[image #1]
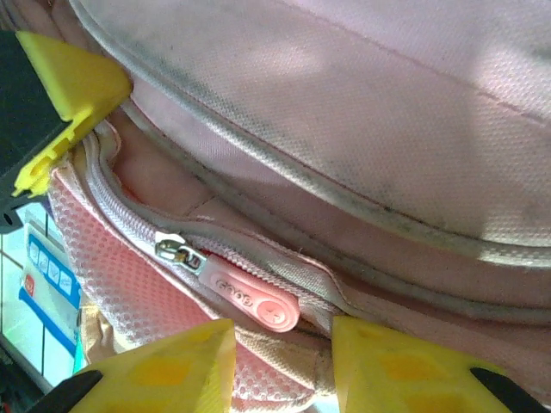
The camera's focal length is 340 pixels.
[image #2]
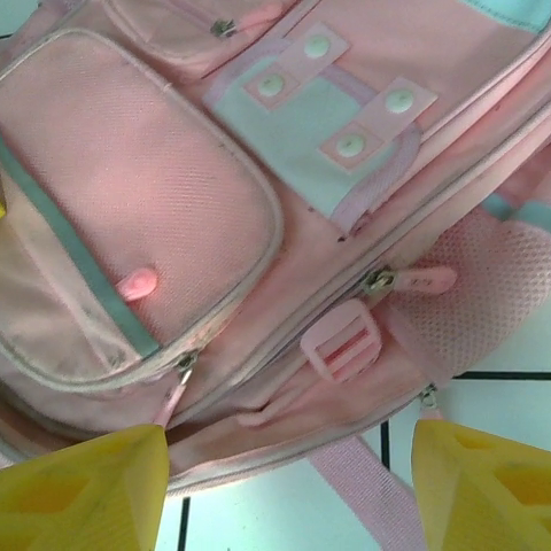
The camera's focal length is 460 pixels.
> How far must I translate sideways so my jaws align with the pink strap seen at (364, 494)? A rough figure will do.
The left/right displacement of the pink strap seen at (364, 494) relative to the tool tip is 4 centimetres right.
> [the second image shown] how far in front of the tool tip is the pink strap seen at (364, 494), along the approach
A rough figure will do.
Along the tool axis, the pink strap seen at (364, 494) sits beyond the tool tip by 8 centimetres.
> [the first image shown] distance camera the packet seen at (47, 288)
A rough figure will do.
Looking through the camera, the packet seen at (47, 288) is about 31 centimetres away.
